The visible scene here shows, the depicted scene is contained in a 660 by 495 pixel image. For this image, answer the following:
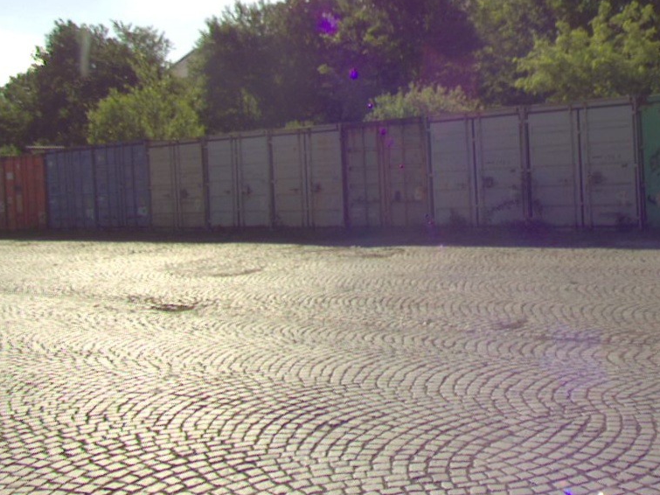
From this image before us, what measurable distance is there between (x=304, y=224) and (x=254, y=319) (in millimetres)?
11370

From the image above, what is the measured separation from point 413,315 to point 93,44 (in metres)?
59.3

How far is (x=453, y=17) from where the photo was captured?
39.4 m

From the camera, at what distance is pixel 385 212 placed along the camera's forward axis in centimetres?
2001

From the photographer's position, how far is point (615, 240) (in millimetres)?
15357

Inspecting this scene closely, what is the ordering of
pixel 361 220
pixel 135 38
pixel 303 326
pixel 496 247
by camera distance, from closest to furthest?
pixel 303 326 → pixel 496 247 → pixel 361 220 → pixel 135 38

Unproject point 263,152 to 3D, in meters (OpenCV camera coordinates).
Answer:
(-1.67, -2.37, 22.42)

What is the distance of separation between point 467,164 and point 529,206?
5.61ft

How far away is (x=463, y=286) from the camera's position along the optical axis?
37.3 feet

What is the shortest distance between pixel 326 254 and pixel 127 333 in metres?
7.98

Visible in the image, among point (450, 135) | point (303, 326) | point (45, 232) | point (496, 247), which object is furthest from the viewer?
point (45, 232)

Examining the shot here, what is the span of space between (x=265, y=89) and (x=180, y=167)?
2683cm

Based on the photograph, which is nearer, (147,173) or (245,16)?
(147,173)

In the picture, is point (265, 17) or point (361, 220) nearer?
point (361, 220)

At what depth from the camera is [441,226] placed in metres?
19.0

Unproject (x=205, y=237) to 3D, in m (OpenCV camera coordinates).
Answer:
(-3.26, -0.28, 23.68)

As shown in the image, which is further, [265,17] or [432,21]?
[265,17]

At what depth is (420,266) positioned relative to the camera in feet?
45.4

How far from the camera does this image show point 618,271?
37.5ft

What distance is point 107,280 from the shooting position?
1550 centimetres

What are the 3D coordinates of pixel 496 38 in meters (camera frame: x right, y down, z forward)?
(8.03, -9.73, 40.77)

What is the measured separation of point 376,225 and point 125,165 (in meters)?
9.40

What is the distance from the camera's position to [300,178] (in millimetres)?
21665
